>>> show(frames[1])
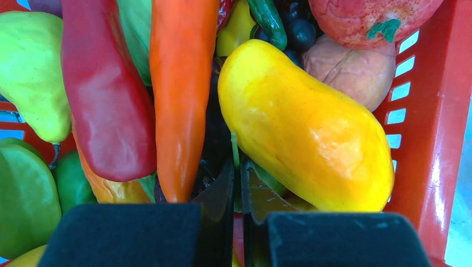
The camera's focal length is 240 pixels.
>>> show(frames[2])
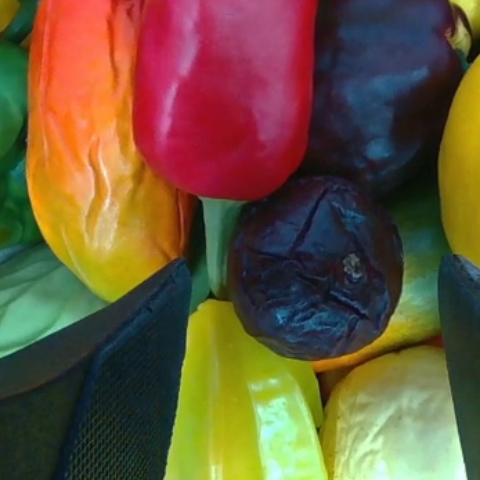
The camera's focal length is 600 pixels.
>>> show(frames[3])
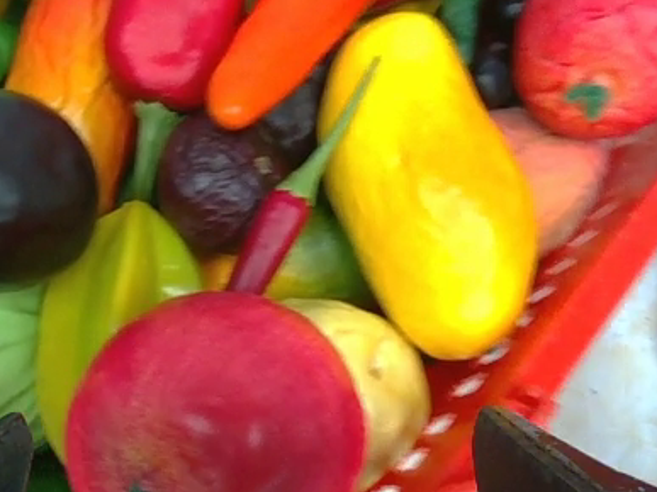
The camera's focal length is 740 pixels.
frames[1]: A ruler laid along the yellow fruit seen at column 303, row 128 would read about 10.8 centimeters.
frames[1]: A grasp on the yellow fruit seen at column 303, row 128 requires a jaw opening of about 5.6 centimeters.
